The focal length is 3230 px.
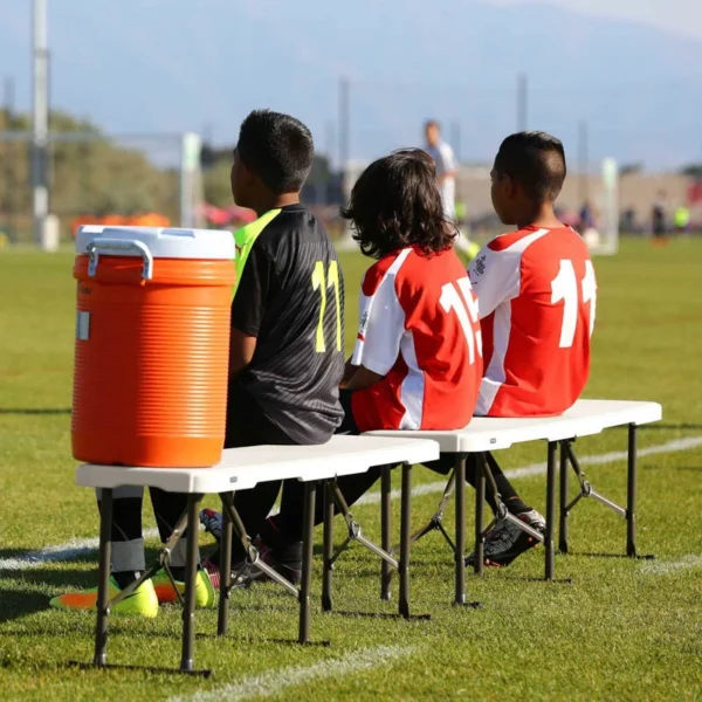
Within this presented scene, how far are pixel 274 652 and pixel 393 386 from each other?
82.2 inches

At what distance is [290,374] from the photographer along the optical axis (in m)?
11.0

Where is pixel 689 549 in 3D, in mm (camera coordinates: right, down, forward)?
(1447, 847, 13803)

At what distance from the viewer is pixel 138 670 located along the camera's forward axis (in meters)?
9.44

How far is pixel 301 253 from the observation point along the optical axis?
10.9 meters

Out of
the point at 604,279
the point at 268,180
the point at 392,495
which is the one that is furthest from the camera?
the point at 604,279

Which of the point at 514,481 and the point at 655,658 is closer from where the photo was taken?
the point at 655,658

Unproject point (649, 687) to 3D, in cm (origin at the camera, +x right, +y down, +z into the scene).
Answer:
(87, 98, 939)

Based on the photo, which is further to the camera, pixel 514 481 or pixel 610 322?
pixel 610 322

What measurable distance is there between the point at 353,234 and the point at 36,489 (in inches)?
190

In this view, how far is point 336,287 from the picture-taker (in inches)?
450

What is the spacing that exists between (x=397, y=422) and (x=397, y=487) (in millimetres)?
5504

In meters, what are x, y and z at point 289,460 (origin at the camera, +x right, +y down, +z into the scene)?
(-0.19, 0.33, 9.84)

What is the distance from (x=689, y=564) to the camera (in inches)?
516

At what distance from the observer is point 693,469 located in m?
18.3

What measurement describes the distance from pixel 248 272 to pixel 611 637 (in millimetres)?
1708

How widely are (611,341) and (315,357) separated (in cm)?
2529

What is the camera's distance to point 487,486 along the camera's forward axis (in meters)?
14.1

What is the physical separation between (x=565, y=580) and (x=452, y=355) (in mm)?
1239

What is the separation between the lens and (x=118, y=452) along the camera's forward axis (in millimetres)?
9245

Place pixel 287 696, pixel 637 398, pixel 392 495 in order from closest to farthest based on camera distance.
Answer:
1. pixel 287 696
2. pixel 392 495
3. pixel 637 398

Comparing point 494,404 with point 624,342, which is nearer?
point 494,404

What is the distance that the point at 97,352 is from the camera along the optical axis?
9.24 meters
